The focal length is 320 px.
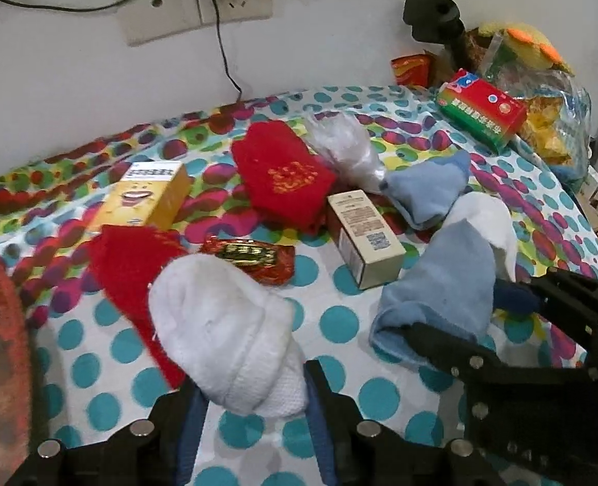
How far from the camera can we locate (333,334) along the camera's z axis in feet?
0.58

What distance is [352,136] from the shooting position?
228 millimetres

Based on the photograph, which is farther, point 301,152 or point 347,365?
point 301,152

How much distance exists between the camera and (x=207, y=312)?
0.09 metres

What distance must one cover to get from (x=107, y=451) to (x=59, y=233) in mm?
257

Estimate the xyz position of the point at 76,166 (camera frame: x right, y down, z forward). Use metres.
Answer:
(-0.258, -0.101, 0.302)

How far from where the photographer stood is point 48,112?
10.44 inches

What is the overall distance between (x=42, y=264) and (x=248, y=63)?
1.050 feet

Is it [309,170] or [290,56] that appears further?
[290,56]

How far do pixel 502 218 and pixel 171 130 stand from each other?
1.111ft

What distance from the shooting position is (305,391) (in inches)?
3.73

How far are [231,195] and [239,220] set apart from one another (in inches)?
1.23

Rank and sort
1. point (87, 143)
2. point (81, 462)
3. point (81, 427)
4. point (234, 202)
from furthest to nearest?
1. point (87, 143)
2. point (234, 202)
3. point (81, 427)
4. point (81, 462)

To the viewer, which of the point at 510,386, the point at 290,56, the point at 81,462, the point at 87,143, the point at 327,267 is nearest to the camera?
the point at 81,462

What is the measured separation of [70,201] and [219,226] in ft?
0.55

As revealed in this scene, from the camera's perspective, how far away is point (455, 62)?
0.41 m

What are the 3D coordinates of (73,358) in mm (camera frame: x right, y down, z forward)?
(-146, 73, 158)

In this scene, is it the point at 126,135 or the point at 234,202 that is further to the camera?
the point at 126,135

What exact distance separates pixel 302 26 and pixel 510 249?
1.119 ft

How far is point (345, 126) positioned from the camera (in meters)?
0.23

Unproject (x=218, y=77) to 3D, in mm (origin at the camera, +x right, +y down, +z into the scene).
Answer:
(-90, -207, 345)

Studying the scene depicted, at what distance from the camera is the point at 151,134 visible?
332 mm

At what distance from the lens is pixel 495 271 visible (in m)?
0.17
